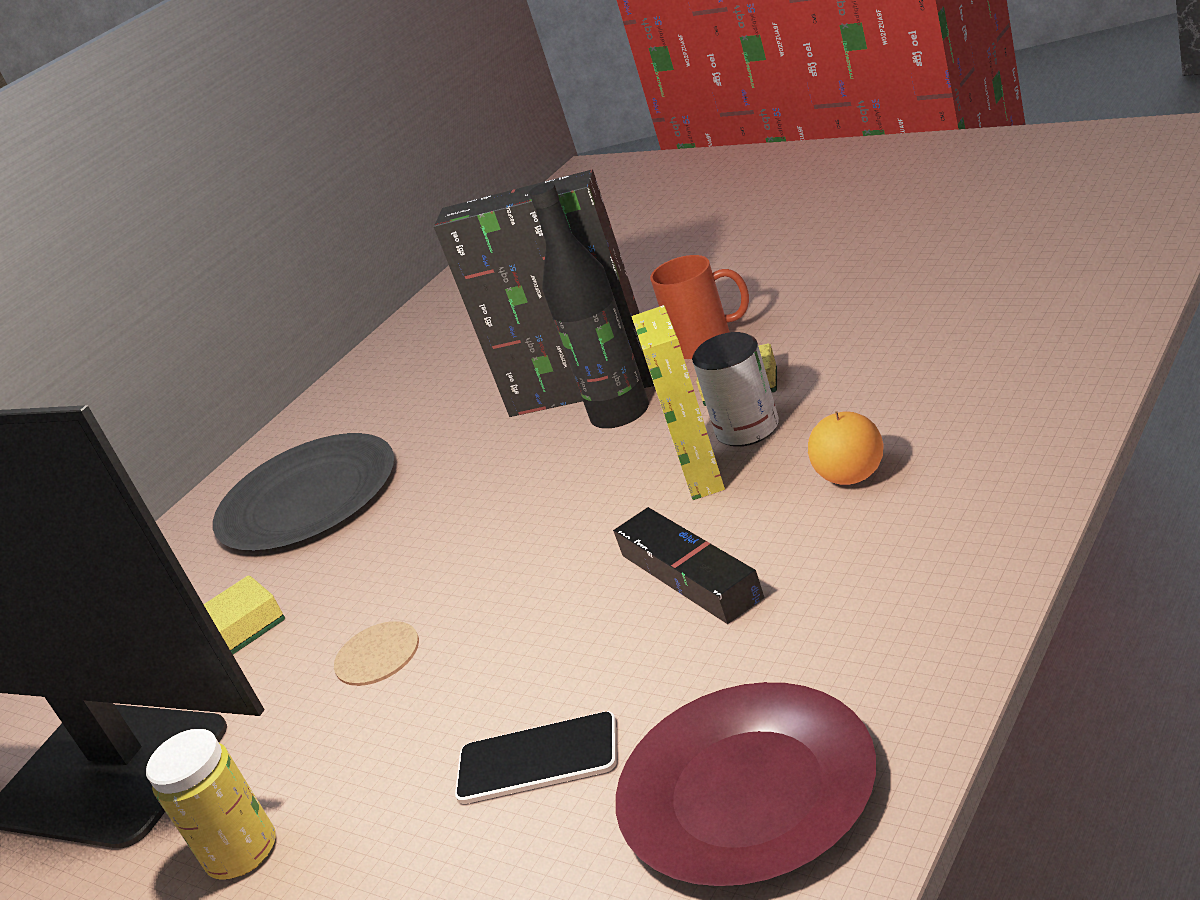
Please determine how far apart the monitor near (97, 633) and the box near (678, 401) are. In m, please. Number only.
Answer:
0.6
I'm wondering how far the plate near (303, 491) is from the point at (471, 776). In m, please. Number only.
Answer:
0.6
Find the depth of the monitor near (97, 633). In m, please. Number only.
Answer:
1.3
What's the z-distance of the plate near (303, 491) from the camera? In m, please. Number only.
Answer:
1.8
Which one is deeper in the image, the point at (763, 326) or the box near (678, 401)?
Answer:
point at (763, 326)
distance from camera to the point at (144, 483)? In m, please. Number only.
Answer:
1.8
What's the distance from my viewpoint to the point at (659, 392)? In m, please. Number only.
Answer:
1.4
